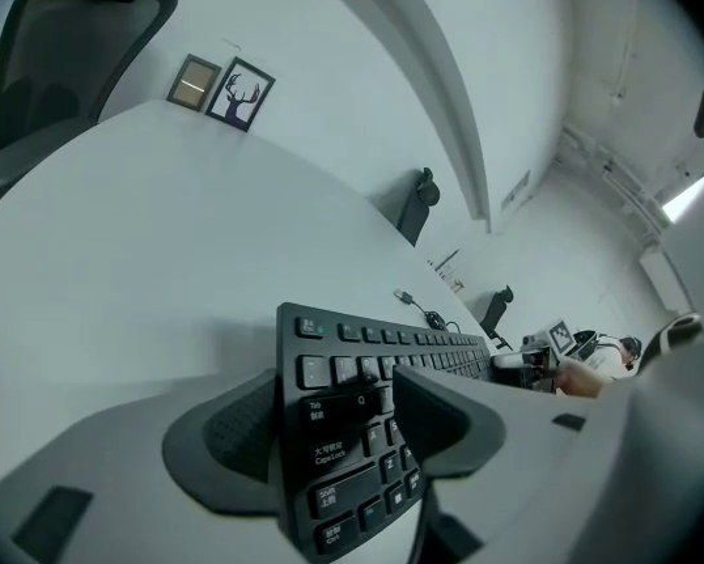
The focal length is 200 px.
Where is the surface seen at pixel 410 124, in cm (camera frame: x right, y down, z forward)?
(28.2, -72.9, 76.4)

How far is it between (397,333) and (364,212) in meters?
0.557

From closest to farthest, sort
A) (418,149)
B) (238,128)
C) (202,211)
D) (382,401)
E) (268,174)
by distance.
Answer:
(382,401), (202,211), (268,174), (238,128), (418,149)

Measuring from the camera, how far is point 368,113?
2.098ft

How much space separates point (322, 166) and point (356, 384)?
848mm

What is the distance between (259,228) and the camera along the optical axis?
18.3 centimetres

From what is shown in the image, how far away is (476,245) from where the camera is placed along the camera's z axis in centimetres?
239.5

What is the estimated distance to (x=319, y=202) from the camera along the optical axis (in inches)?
15.05

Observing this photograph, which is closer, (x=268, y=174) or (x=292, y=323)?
(x=292, y=323)

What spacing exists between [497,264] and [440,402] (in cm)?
292.3

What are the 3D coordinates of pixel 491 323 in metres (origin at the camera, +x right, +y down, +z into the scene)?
(1.673, 0.502, 2.104)

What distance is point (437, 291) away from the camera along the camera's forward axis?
0.539 metres

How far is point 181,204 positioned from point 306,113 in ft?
2.170

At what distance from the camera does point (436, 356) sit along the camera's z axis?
16.0cm

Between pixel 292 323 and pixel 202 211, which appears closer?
pixel 292 323

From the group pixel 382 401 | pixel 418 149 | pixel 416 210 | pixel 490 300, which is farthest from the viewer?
pixel 490 300

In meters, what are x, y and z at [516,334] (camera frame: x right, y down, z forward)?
(2.070, 0.658, 2.080)

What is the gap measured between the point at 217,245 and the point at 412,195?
0.998 meters

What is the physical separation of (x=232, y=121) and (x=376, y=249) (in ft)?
1.910

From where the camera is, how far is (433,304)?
1.369 feet

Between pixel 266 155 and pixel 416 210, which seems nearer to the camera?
pixel 266 155

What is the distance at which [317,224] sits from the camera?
0.961 feet

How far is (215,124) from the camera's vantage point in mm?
352
